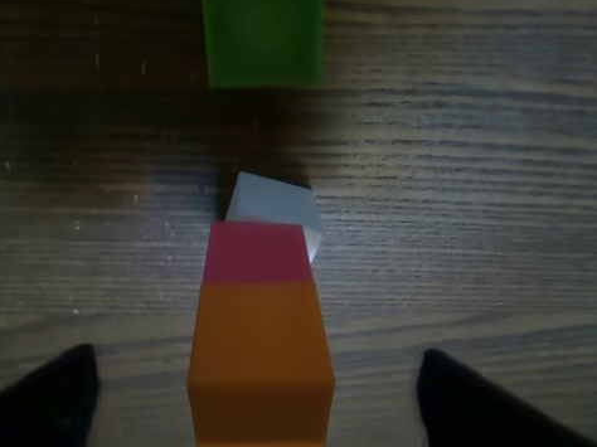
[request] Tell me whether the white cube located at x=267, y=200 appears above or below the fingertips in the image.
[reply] above
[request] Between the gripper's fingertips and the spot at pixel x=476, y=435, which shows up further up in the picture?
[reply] the gripper's fingertips
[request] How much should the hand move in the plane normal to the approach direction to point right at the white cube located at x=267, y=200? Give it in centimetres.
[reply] right by 0.2; up by 2.5
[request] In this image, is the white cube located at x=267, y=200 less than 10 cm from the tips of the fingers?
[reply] yes
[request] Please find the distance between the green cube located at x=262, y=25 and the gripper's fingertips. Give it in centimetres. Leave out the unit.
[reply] 7.8
